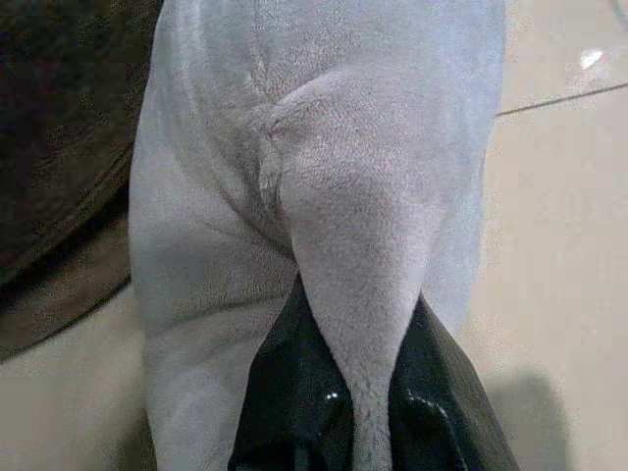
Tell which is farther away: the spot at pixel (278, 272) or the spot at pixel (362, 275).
The spot at pixel (278, 272) is the farther one.
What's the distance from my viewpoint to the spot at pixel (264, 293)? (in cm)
Around 11.7cm.
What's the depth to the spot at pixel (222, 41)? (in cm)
I'd estimate 9.6cm.
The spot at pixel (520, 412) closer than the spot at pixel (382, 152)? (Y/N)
N
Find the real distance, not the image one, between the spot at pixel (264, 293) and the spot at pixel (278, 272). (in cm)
About 0.8cm apart.
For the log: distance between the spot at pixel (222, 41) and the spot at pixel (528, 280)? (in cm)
41.7cm or so.
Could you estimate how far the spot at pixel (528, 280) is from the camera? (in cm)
The depth is 42.2cm.
